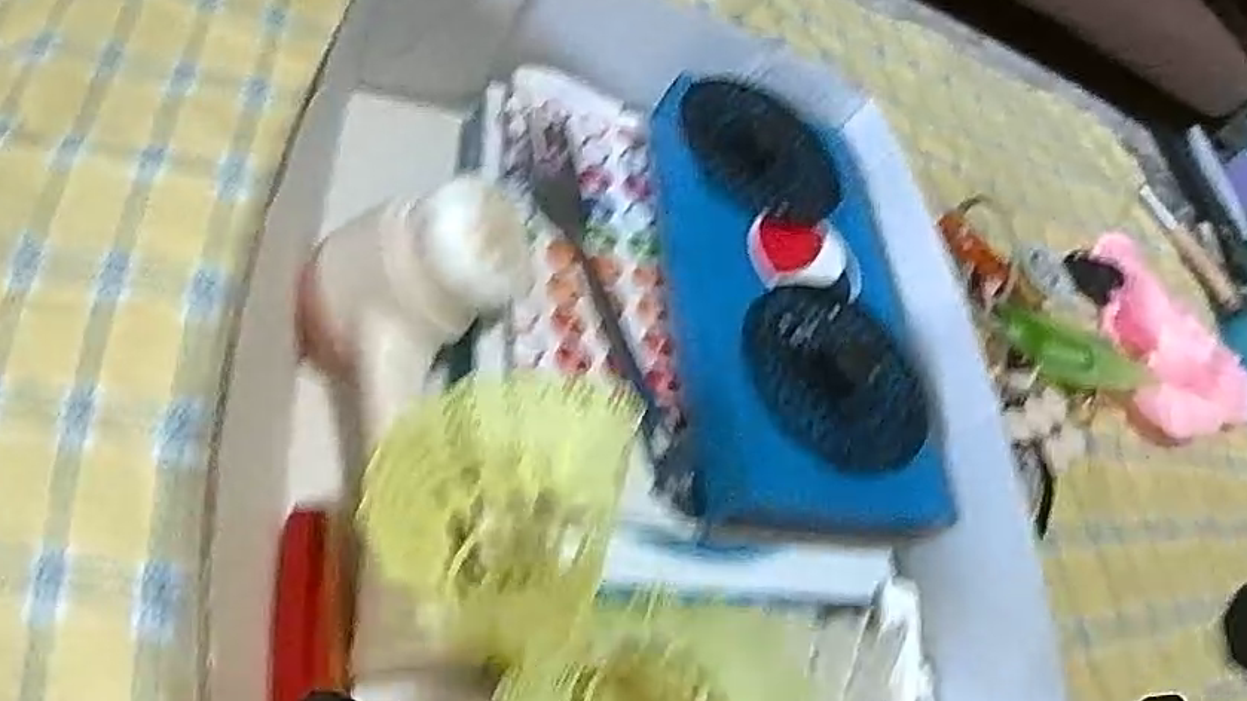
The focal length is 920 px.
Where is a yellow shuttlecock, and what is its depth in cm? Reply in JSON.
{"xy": [489, 490], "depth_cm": 18.7}
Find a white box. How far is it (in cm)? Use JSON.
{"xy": [448, 15], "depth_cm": 27.3}
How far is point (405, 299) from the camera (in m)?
0.219
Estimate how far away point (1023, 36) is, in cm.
119.9
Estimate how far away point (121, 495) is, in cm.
19.5
